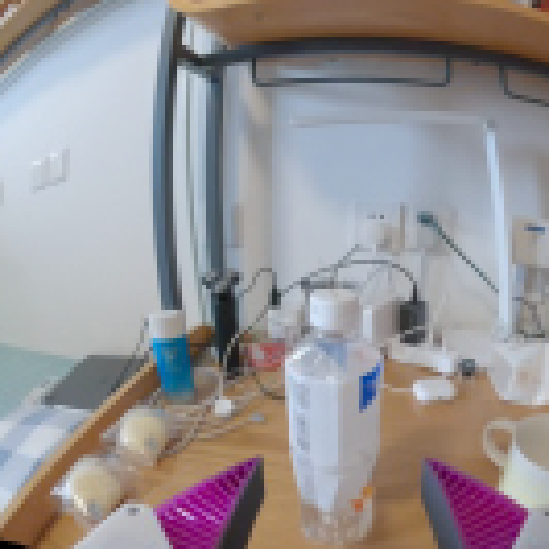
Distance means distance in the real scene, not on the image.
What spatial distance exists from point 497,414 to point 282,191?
48.3 centimetres

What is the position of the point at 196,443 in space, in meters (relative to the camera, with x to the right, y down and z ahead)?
(-0.090, 0.176, 0.350)

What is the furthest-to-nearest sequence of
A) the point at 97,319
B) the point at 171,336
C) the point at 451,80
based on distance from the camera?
the point at 97,319 → the point at 451,80 → the point at 171,336

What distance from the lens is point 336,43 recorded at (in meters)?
0.53

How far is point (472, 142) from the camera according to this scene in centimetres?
50.5

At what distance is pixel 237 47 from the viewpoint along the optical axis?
0.56 meters

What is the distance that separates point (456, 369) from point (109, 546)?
18.79 inches

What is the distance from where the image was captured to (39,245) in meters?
0.89

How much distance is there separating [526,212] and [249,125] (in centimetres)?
50.6

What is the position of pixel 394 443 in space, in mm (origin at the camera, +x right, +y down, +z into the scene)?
(117, 170, 320)

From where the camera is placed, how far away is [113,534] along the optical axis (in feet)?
0.24

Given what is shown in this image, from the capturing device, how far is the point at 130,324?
0.83 metres

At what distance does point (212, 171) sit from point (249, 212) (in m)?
0.10

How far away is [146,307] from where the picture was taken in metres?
0.81

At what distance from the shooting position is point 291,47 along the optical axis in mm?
551

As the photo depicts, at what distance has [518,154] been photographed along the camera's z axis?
483 millimetres

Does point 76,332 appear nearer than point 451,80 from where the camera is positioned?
No

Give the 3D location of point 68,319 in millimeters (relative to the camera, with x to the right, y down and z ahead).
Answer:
(-596, 105, 897)

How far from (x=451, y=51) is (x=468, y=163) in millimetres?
211

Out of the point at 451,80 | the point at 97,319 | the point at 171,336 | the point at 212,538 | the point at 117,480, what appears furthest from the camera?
the point at 97,319

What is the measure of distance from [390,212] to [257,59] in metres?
0.38

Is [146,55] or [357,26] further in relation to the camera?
[146,55]

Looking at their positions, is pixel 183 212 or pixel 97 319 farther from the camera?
pixel 97 319
